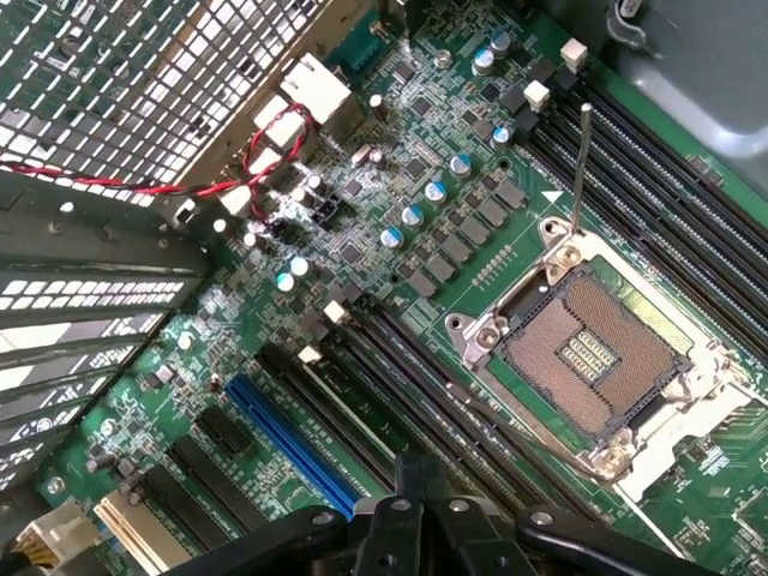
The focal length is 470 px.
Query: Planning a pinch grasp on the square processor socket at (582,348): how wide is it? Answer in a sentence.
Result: To fit around the square processor socket at (582,348), the fingers should spread 58 millimeters.
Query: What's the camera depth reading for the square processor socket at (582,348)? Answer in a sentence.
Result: Measured from the camera, the square processor socket at (582,348) is 194 millimeters away.
